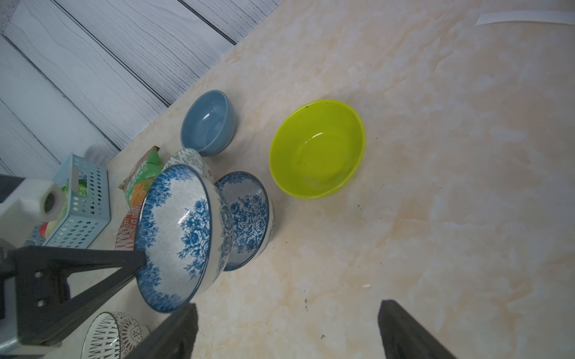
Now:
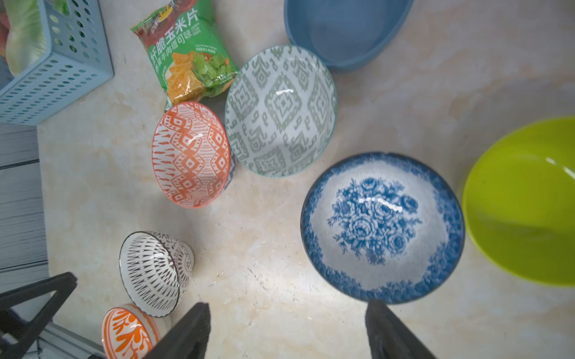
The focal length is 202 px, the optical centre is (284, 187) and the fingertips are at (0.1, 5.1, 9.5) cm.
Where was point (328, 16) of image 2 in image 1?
[202, 129]
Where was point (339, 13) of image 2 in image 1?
[210, 127]
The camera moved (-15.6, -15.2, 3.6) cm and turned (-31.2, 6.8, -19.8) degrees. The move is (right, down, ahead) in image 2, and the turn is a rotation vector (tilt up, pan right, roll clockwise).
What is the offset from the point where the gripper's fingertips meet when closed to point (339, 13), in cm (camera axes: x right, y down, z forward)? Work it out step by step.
Match in image 1: (210, 127)
Lens distortion: small
Corrected for the turn = (210, 127) rotated by (31.2, -6.8, 19.8) degrees = (202, -91)
Shift in x = 202 - 339 = -137 px
Pixels from centre = 202 - 284 = -82 px
Depth = (focal length × move right - pixels from centre × move ahead) / shift = (202 × (-15.6) - (-82) × 3.6) / (-137) = (-3151.2 - (-295.2)) / (-137) = -2856 / (-137) = 20.8 cm
Right of the camera ≈ 5.7 cm
Down from the camera ≈ -16.8 cm
From the fingertips = (right, down, depth) - fingertips = (5.7, -16.8, 20.8) - (0.1, 5.1, 9.5) = (5.6, -21.9, 11.3) cm
Is that point where the fingertips would close? no
